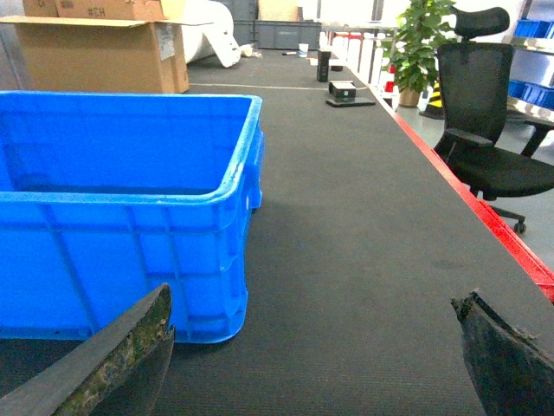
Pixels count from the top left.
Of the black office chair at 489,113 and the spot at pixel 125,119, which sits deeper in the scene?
the black office chair at 489,113
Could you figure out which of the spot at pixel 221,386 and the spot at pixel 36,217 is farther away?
the spot at pixel 221,386
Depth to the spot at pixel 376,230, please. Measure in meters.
roughly 0.524 metres
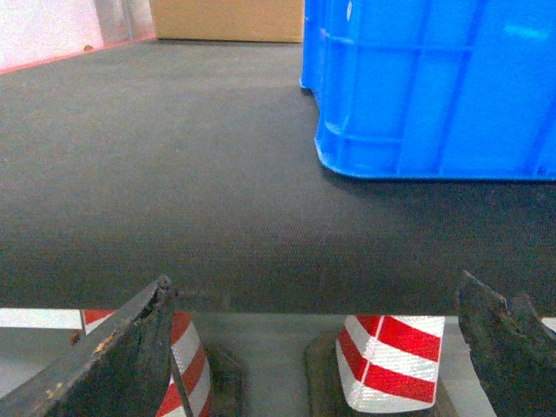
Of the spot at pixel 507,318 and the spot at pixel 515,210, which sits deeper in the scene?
the spot at pixel 515,210
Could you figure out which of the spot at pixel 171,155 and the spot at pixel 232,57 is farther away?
the spot at pixel 232,57
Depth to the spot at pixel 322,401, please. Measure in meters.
roughly 0.994 metres
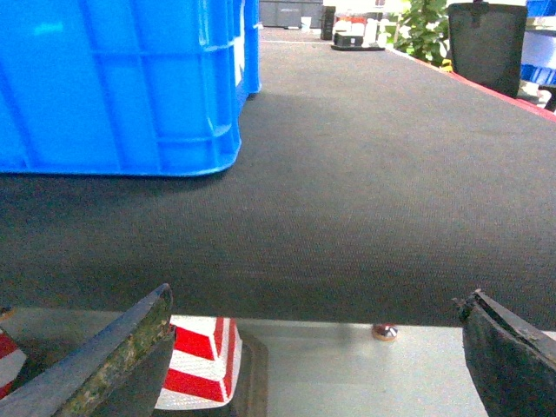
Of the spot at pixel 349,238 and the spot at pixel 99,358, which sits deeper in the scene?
the spot at pixel 349,238
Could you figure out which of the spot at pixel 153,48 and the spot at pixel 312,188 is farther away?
the spot at pixel 312,188
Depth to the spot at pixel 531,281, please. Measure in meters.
roughly 0.202 metres
